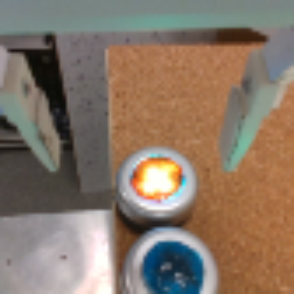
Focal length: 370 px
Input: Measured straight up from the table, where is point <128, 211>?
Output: Its height is 1.0 in.
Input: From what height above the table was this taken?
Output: The camera is at 11.6 in.
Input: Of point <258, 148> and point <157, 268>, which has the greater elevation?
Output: It's point <157, 268>.
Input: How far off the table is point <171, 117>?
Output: It's 0.0 in up.
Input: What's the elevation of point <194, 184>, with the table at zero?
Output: Its height is 1.4 in.
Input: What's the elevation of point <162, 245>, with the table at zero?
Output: It's 1.6 in up.
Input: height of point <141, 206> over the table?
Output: It's 1.4 in up.
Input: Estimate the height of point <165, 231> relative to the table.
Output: It's 1.5 in up.
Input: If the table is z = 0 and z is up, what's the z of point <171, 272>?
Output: It's 1.8 in up.
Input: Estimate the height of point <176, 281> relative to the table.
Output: It's 1.8 in up.
